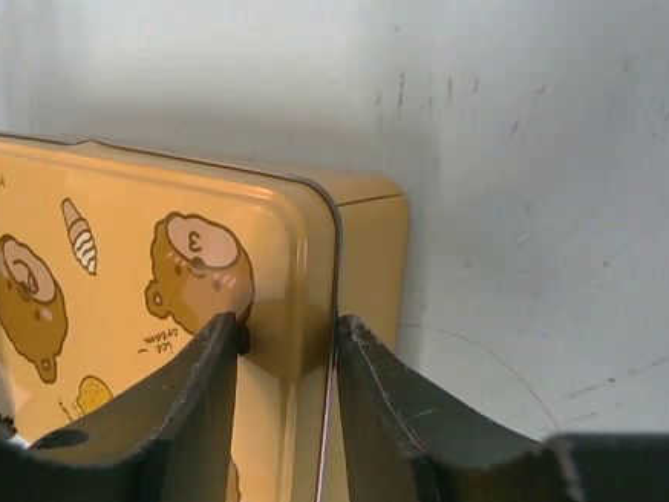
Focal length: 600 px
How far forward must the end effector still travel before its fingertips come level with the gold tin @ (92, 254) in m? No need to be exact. 0.04 metres.
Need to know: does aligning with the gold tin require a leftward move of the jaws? Yes.
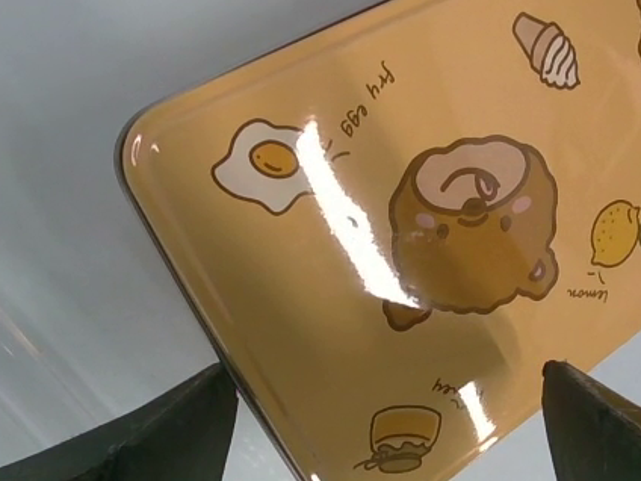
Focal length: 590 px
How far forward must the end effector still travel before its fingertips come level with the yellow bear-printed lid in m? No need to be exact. 0.03 metres.
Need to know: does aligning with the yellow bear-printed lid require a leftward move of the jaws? No.
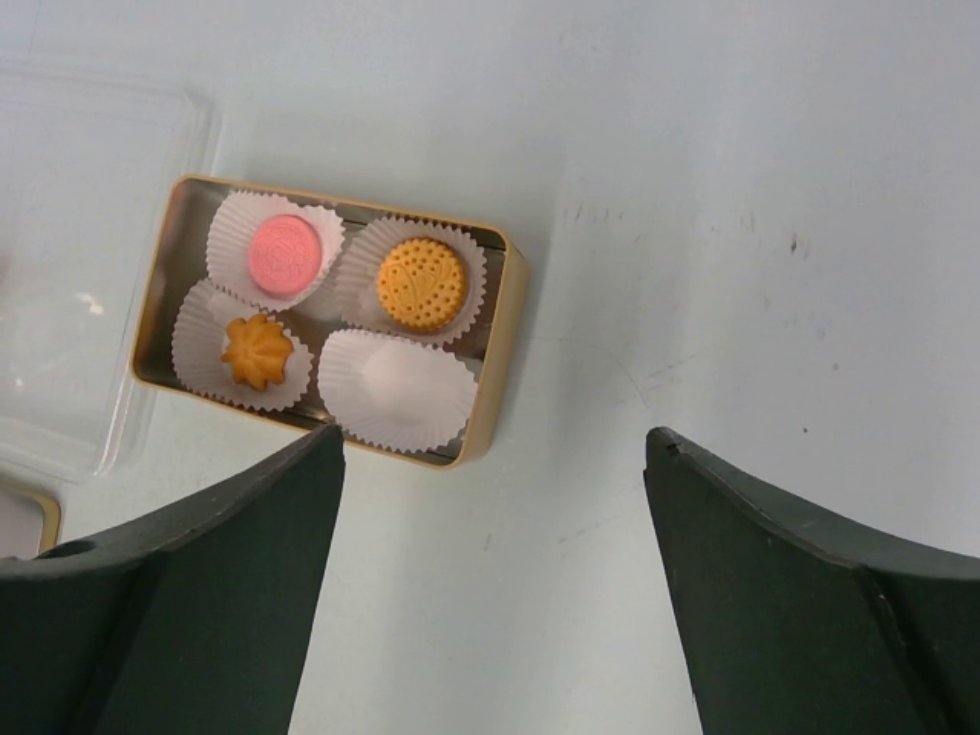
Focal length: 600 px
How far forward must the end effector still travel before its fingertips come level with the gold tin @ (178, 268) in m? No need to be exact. 0.17 metres.
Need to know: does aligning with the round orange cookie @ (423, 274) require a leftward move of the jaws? Yes.
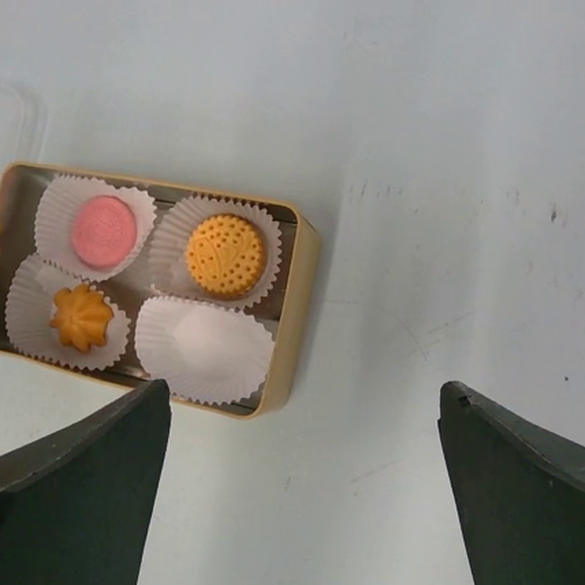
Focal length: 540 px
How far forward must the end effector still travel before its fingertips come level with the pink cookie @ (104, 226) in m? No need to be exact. 0.18 metres.
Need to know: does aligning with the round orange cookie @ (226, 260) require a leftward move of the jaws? Yes.
